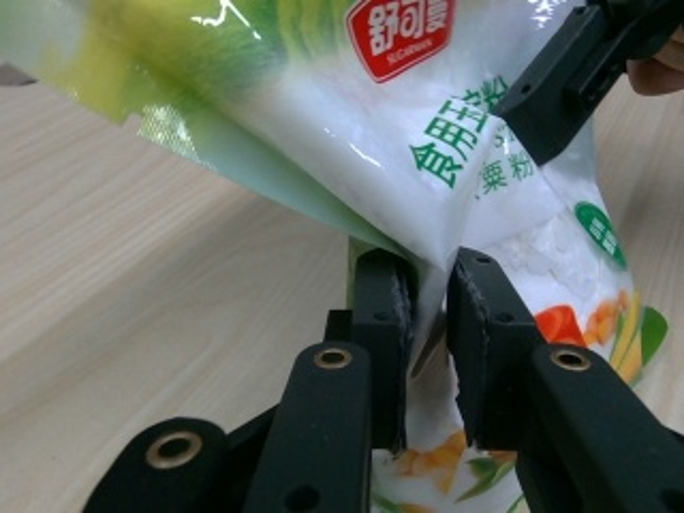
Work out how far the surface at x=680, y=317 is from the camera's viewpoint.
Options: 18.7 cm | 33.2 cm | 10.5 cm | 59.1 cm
18.7 cm
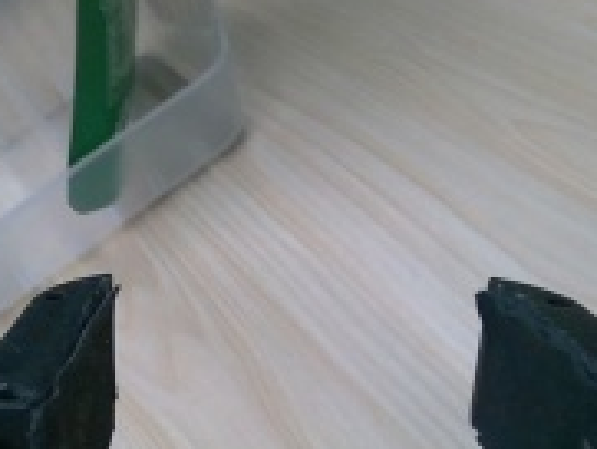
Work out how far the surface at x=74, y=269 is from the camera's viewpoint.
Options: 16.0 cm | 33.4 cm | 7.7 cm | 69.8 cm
33.4 cm
